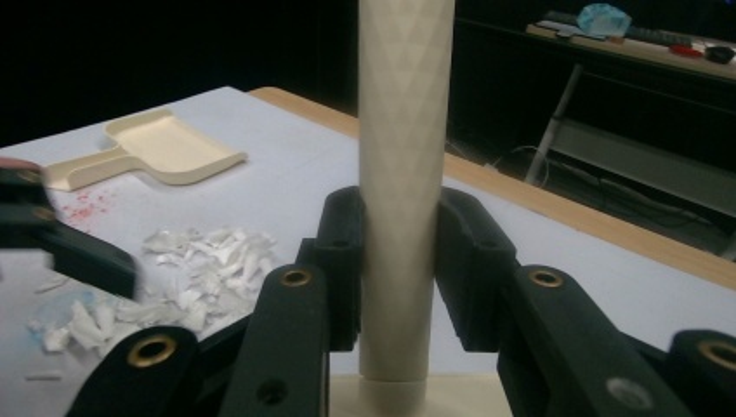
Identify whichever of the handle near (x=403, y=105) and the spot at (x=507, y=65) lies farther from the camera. The spot at (x=507, y=65)
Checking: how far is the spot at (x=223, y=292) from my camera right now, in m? ~0.307m
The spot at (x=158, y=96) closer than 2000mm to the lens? Yes
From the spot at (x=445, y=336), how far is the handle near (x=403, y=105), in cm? ~25.4cm
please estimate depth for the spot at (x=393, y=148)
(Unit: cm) ~8.6cm
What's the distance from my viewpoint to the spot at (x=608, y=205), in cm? ~163.4cm
